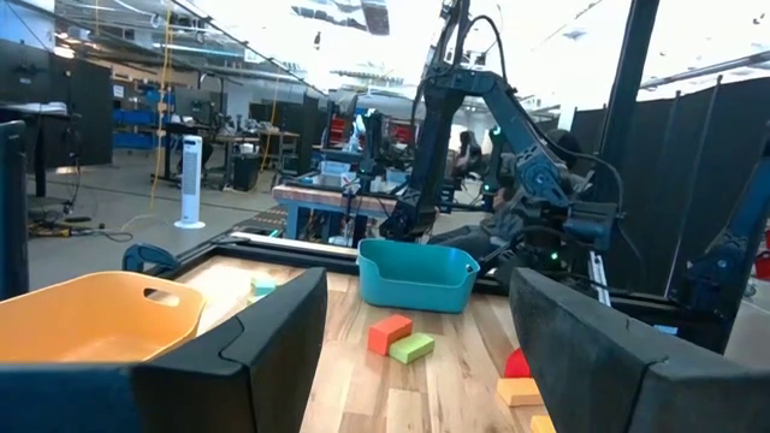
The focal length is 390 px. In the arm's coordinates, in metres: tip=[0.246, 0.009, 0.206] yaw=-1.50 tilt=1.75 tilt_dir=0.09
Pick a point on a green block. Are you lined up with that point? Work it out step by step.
Green block: pixel (413, 347)
Going straight down, the gripper lands: below the image
Gap right in the image ≈ 0.046 m
Gap up in the image ≈ 0.359 m
Image right, in the arm's axes = (cos(yaw), sin(yaw)) = (cos(-1.50), sin(-1.50)) = (0.071, -0.997)
Image up, in the arm's axes = (-sin(yaw), cos(yaw)) = (0.997, 0.071)
Move = gap right * image right + gap up * image up = 0.046 * (0.071, -0.997) + 0.359 * (0.997, 0.071) = (0.361, -0.020) m
Goal = tip + move = (0.246, 0.009) + (0.361, -0.020) = (0.607, -0.011) m
Length of the move = sqrt(0.361^2 + (-0.020)^2) = 0.362 m
Lined up (within 0.02 m)? 0.362 >= 0.02, so no
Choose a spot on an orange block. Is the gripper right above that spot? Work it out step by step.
Orange block: pixel (391, 328)
Going straight down, the gripper lands: below the image
Gap right in the image ≈ 0.017 m
Gap up in the image ≈ 0.373 m
Image right, in the arm's axes = (cos(yaw), sin(yaw)) = (cos(-1.50), sin(-1.50)) = (0.071, -0.997)
Image up, in the arm's axes = (-sin(yaw), cos(yaw)) = (0.997, 0.071)
Move = gap right * image right + gap up * image up = 0.017 * (0.071, -0.997) + 0.373 * (0.997, 0.071) = (0.373, 0.010) m
Goal = tip + move = (0.246, 0.009) + (0.373, 0.010) = (0.619, 0.019) m
Length of the move = sqrt(0.373^2 + 0.010^2) = 0.373 m
Lined up (within 0.02 m)? 0.373 >= 0.02, so no
